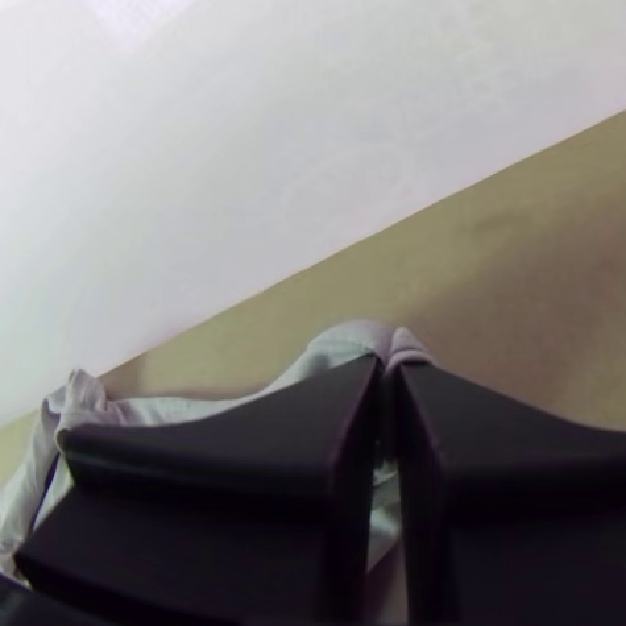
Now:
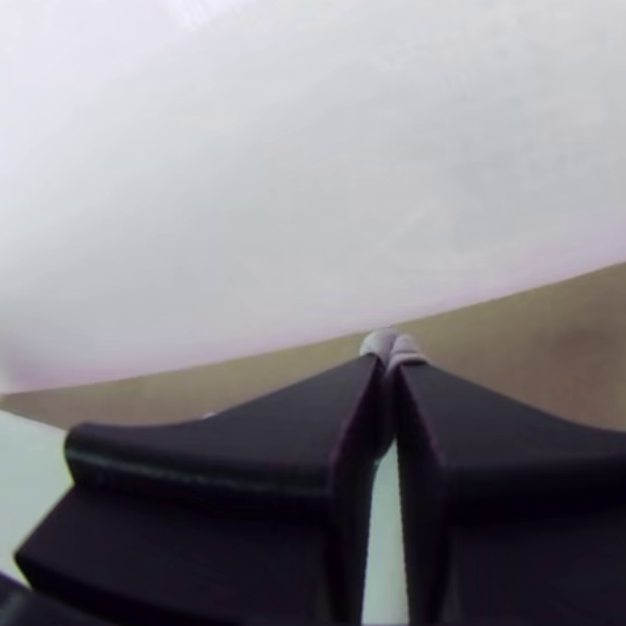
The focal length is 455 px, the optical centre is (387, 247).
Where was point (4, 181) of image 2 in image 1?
[1, 202]
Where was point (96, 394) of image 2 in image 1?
[108, 380]
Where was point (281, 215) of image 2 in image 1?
[236, 175]
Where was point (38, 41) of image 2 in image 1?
[15, 75]
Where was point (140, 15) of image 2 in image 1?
[97, 36]
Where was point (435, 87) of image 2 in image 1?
[335, 45]
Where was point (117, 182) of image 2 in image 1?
[99, 177]
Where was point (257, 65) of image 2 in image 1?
[195, 57]
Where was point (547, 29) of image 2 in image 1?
out of view
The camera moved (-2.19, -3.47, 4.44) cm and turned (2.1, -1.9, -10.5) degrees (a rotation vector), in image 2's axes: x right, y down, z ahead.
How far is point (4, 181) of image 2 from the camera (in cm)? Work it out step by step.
Match in image 1: (1, 202)
Lens distortion: too large to triangulate
Depth ≈ 22.6 cm
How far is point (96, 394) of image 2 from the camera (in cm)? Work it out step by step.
Match in image 1: (108, 380)
Lens distortion: too large to triangulate
Depth ≈ 29.9 cm
